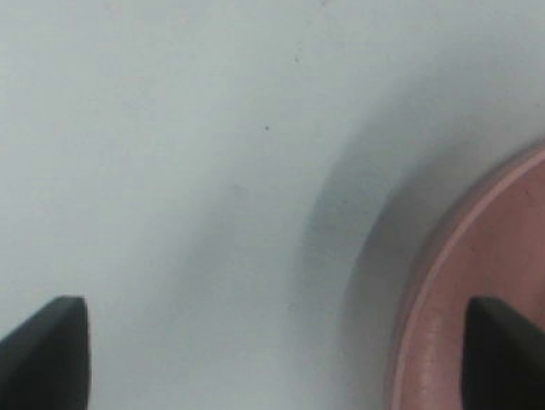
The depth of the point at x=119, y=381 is 242 millimeters.
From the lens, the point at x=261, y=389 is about 252 millimeters away.
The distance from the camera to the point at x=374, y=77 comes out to 249 millimeters.
